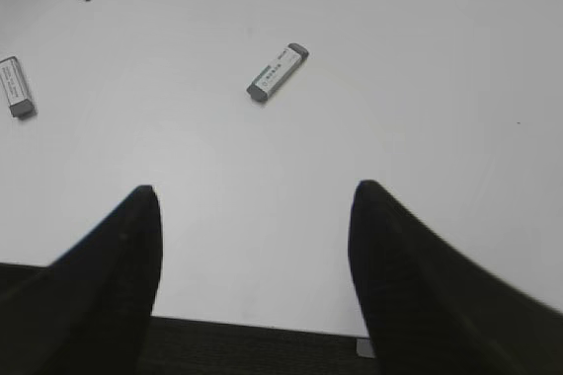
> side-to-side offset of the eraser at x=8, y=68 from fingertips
19.6 cm left, more or less.
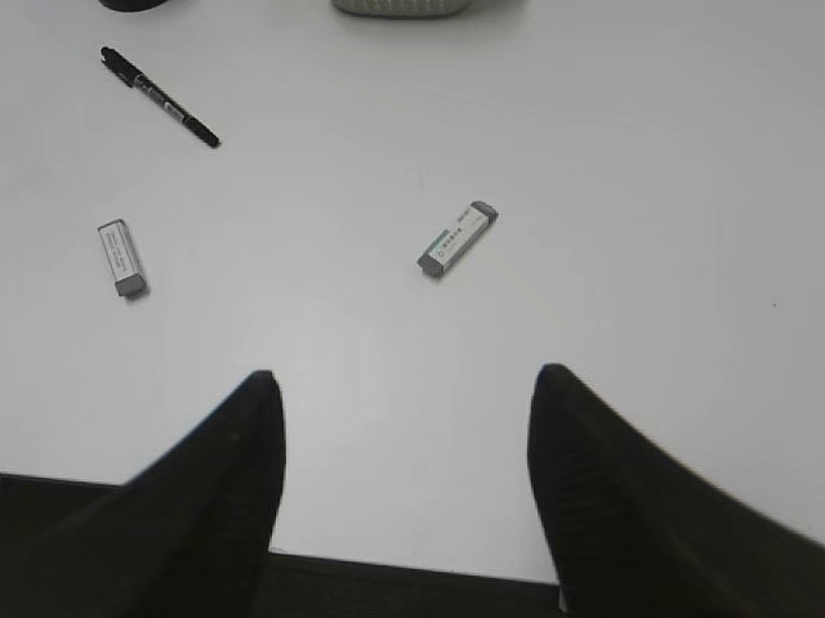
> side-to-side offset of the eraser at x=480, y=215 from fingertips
4.9 cm right, more or less.
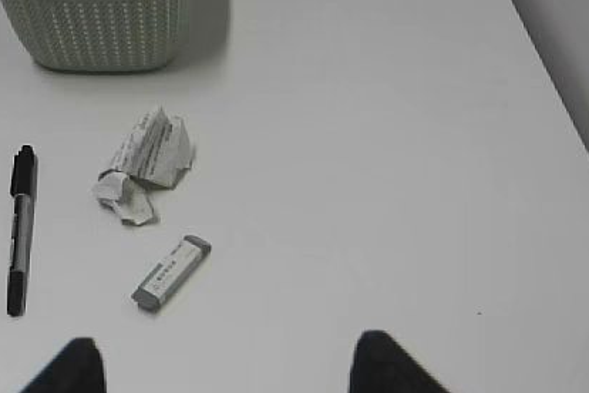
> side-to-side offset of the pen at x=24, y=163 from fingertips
13.4 cm left, more or less.
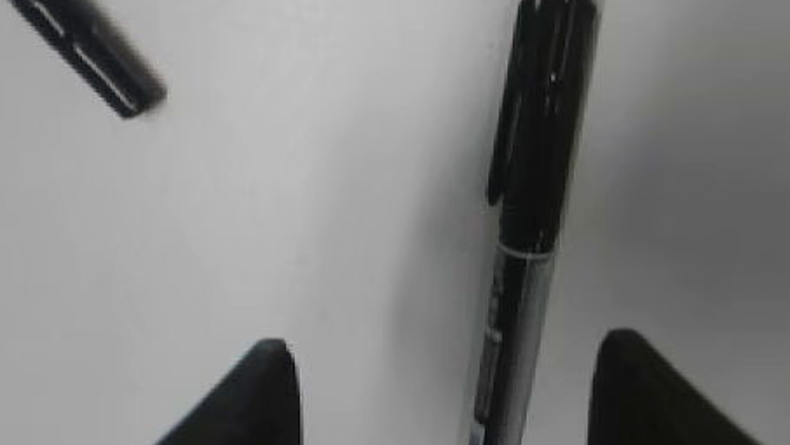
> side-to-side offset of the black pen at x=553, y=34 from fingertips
1.9 cm right, more or less.
